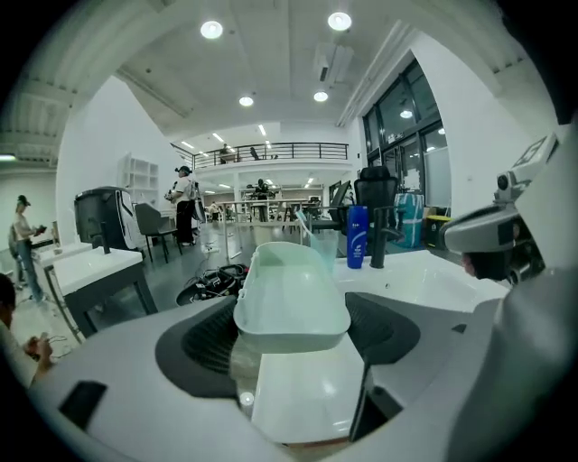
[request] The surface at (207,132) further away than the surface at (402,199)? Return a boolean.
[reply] True
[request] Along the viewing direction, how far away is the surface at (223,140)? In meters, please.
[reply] 5.89 m
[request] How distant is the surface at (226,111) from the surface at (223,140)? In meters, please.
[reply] 1.79 m
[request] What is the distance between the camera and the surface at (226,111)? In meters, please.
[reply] 4.31 m
